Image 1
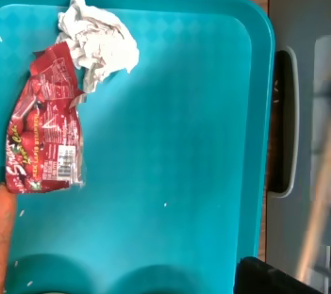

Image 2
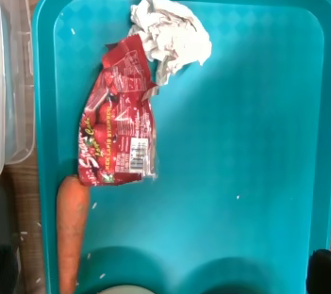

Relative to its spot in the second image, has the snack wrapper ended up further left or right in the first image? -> left
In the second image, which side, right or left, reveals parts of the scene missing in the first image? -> left
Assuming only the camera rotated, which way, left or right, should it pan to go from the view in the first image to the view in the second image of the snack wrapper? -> left
